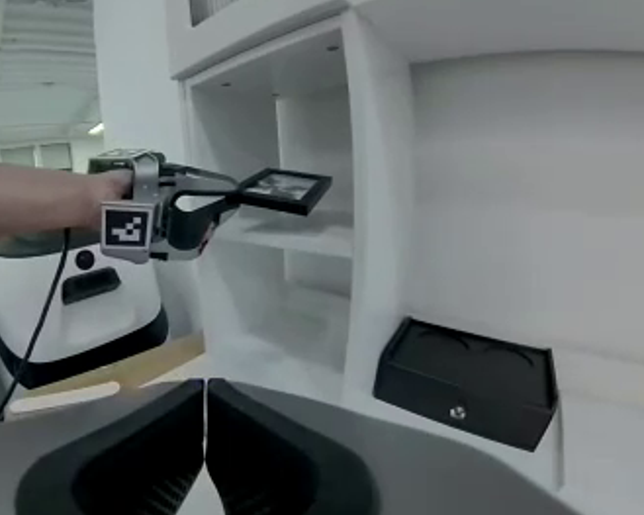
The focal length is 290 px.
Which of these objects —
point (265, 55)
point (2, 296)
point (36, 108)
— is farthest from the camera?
point (36, 108)

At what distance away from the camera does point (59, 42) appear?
1.514 metres

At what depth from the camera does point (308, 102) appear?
539 millimetres

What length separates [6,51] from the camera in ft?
3.977

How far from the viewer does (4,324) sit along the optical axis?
43.6 centimetres

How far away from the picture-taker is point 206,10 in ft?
1.091

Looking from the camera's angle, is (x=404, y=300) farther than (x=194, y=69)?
Yes

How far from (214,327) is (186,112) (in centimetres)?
37.6

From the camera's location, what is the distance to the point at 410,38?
0.334 metres

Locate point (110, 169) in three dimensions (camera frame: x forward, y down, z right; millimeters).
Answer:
(267, -102, -231)

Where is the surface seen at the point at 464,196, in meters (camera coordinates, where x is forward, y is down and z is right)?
(0.463, -0.087, 0.219)

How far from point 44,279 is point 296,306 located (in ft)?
1.976

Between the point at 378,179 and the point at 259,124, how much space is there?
312 mm

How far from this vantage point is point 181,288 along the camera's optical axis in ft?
3.180

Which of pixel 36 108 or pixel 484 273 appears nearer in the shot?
pixel 484 273

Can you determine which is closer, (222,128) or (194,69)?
(194,69)

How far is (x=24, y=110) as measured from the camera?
6.370 feet

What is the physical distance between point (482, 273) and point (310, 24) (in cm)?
41.6

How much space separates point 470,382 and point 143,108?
3.846 feet

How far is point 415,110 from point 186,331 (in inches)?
38.94

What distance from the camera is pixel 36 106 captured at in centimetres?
205.5

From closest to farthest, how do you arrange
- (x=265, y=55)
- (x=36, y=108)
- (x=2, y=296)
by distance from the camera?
(x=265, y=55) < (x=2, y=296) < (x=36, y=108)

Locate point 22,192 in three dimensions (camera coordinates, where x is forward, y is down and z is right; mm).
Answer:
(174, -60, -265)
